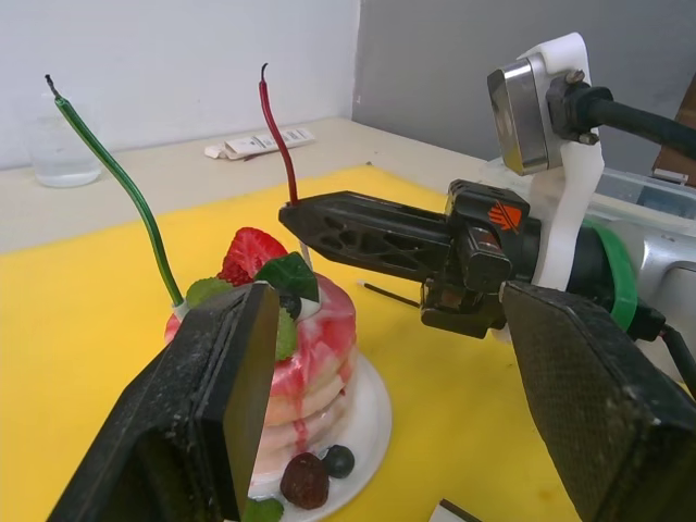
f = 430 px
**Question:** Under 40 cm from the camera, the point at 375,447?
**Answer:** Yes.

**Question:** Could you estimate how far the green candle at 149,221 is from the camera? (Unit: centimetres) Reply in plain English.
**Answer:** From the viewpoint of this photo, the green candle at 149,221 is 14.3 cm away.

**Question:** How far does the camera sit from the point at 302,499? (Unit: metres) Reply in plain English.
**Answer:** In this image, the depth of the point at 302,499 is roughly 0.166 m.

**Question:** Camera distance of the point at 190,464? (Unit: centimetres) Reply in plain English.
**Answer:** In this image, the depth of the point at 190,464 is roughly 5.7 cm.

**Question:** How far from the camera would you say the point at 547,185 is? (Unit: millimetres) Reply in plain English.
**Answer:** In this image, the depth of the point at 547,185 is roughly 158 mm.

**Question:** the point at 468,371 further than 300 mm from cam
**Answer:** No.

